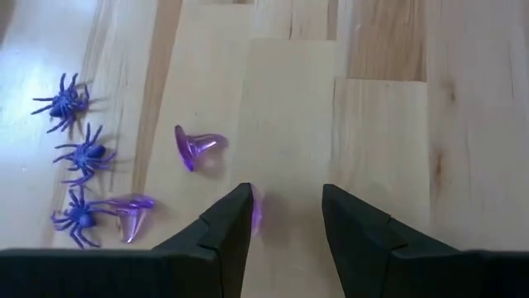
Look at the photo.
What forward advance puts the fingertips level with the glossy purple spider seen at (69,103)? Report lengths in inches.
2 inches ahead.
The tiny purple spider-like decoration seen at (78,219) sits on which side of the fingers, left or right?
The tiny purple spider-like decoration seen at (78,219)? left.
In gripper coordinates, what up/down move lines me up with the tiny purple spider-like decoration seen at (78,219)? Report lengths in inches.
The gripper's vertical error to the tiny purple spider-like decoration seen at (78,219), expressed in its own frame, is 1 inch down.
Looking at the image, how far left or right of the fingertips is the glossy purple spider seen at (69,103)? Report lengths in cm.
Roughly 12 centimeters left for the glossy purple spider seen at (69,103).
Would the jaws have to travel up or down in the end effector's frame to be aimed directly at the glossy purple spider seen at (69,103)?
To aim directly at the glossy purple spider seen at (69,103), the end effector must shift, in its own frame, up.
